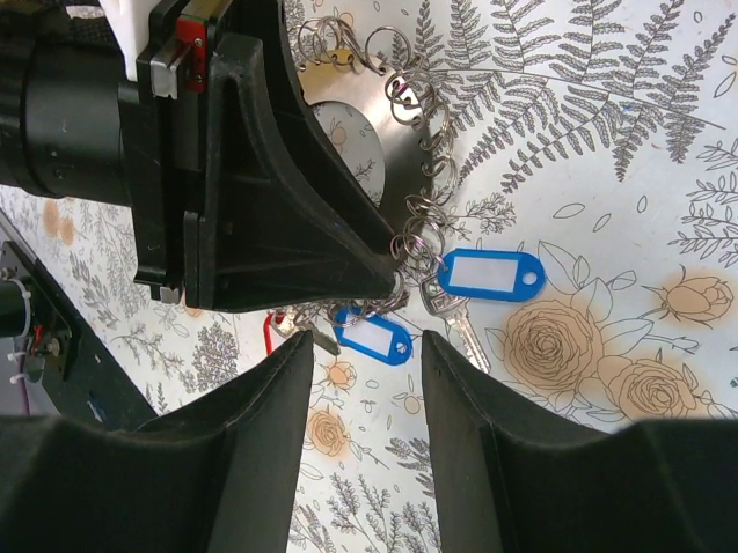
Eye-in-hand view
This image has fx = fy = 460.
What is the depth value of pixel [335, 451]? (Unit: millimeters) It's roughly 266 mm from the lens.
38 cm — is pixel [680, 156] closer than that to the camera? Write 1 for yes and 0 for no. 1
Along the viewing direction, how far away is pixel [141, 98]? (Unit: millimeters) It's about 120 mm away.
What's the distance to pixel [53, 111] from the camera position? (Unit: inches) Pixel [53, 111] sits about 5.3 in away.
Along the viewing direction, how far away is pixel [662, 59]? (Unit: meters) Roughly 0.165 m.
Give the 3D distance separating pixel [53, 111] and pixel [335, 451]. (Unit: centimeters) They're about 21.4 cm apart.
